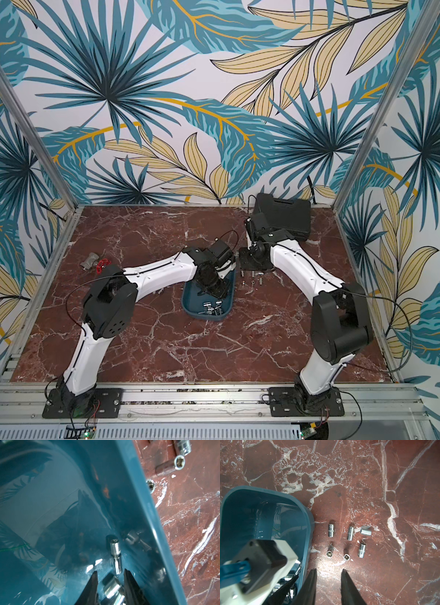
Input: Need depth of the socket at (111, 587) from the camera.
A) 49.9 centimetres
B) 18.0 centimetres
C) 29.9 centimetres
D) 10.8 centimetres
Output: D
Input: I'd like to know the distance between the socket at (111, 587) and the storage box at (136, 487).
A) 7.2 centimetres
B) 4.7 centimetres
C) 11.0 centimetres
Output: C
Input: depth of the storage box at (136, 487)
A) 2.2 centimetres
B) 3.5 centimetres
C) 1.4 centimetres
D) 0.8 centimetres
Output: B
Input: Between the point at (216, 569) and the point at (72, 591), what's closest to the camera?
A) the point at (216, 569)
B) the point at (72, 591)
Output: B
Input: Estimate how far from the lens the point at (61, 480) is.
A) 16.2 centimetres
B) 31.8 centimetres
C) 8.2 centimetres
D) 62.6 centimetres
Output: C
